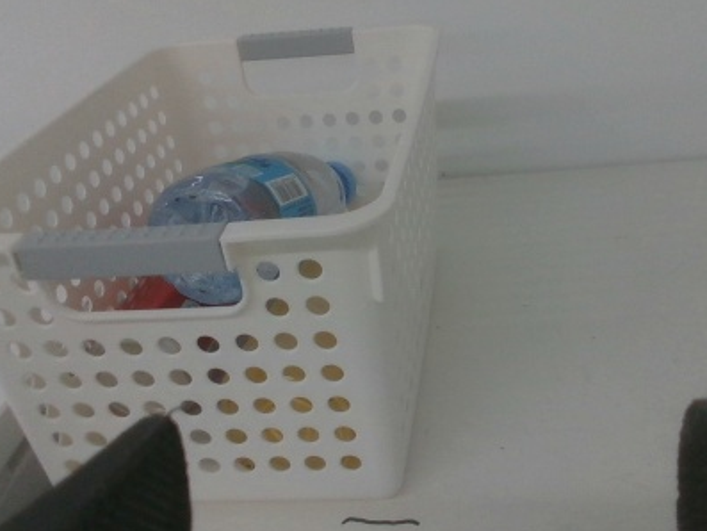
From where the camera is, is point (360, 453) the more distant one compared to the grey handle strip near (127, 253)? Yes.
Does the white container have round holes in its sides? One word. Yes
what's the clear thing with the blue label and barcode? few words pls a plastic bottle
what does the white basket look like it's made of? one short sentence It seems to be made of plastic.
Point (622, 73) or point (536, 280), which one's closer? Point (536, 280).
